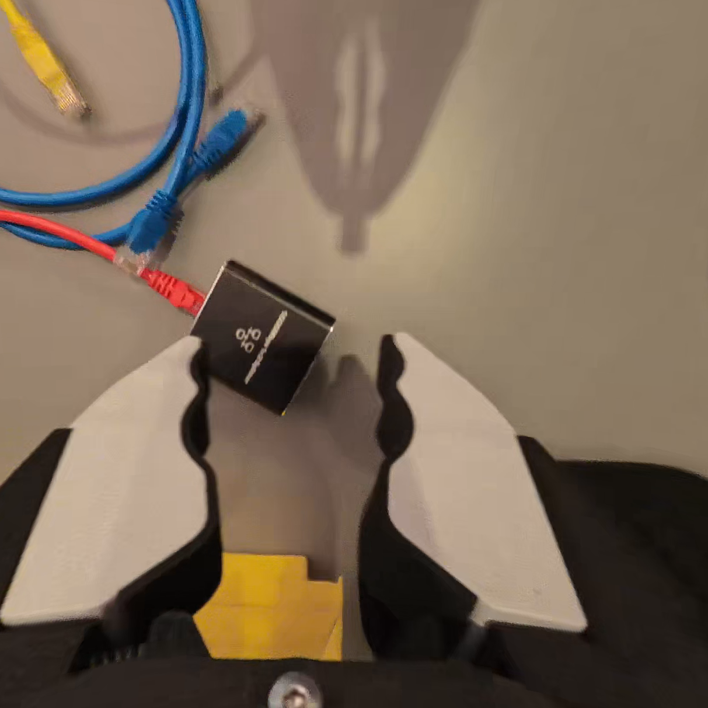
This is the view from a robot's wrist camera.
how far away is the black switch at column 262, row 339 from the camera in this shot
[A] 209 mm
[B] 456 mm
A
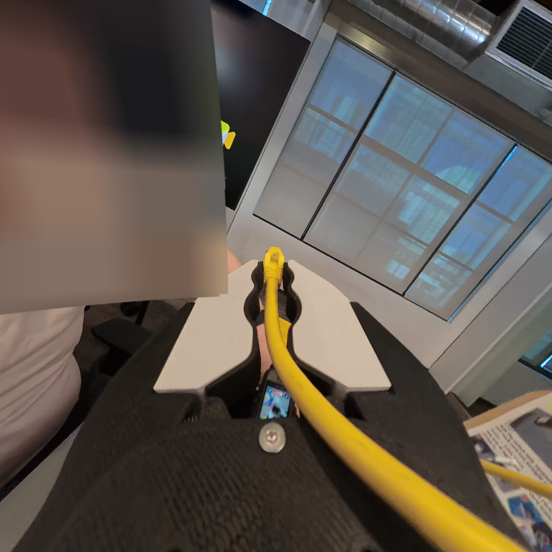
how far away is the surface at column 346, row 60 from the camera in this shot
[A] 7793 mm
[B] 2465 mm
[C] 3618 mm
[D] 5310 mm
B
